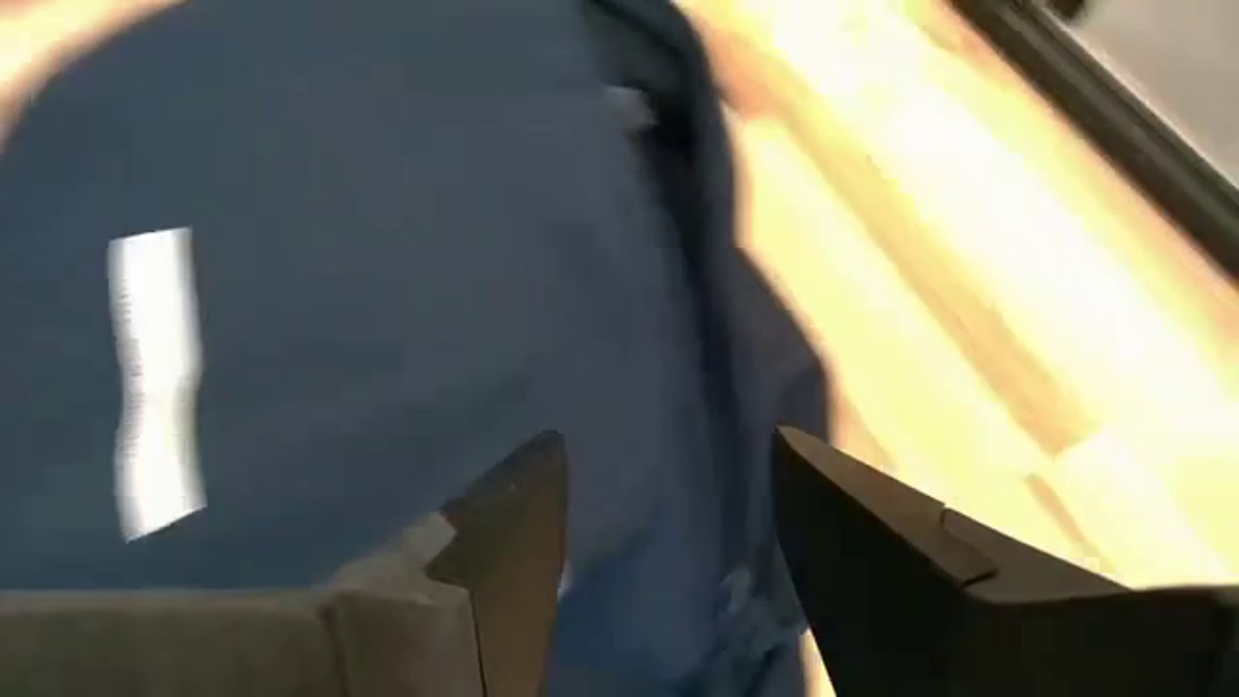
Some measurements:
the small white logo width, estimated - 28 mm.
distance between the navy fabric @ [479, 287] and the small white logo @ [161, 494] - 128 mm.
